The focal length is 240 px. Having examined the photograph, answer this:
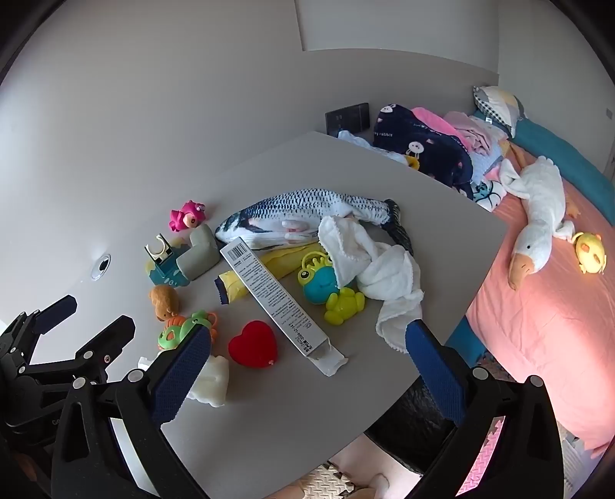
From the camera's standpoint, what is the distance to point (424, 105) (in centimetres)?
75.7

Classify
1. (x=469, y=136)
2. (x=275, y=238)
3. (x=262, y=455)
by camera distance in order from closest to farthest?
1. (x=262, y=455)
2. (x=275, y=238)
3. (x=469, y=136)

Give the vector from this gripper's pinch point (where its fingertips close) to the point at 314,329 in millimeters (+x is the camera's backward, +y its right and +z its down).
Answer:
(-73, 6, 26)

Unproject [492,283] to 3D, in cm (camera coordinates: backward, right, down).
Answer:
(-60.5, 61.4, 8.3)

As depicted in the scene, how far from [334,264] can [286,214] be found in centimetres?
9.7

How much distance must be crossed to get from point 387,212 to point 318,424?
25.2 cm

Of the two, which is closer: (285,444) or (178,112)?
(285,444)

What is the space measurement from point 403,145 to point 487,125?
1125 mm

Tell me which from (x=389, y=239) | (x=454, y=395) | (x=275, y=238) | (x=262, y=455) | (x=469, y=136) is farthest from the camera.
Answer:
(x=469, y=136)

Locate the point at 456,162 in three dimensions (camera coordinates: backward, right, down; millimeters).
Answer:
(-458, 362, -233)

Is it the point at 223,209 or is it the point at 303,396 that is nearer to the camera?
the point at 303,396

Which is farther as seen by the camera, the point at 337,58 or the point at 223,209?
the point at 337,58

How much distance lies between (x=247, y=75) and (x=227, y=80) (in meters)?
0.044

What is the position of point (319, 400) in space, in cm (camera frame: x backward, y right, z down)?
(-18.6, 1.1, 12.9)

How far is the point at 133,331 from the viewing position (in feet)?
0.408

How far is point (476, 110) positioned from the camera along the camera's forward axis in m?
1.168

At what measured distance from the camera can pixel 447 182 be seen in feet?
1.564

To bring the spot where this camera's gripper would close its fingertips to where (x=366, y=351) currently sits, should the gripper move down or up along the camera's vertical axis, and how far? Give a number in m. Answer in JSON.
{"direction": "down", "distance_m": 0.052}

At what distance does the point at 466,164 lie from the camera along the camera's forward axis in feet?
1.505

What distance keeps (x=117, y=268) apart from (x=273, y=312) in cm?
33.6

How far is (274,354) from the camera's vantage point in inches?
8.02

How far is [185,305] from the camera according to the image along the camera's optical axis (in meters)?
0.265

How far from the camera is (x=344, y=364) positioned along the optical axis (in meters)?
0.203

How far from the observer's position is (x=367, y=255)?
0.704 ft

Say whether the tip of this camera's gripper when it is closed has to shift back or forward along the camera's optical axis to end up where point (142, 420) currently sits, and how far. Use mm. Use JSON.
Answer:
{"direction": "back", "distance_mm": 87}

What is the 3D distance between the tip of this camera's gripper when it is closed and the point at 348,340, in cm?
10.8

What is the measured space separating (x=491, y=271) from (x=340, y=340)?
26.64 inches
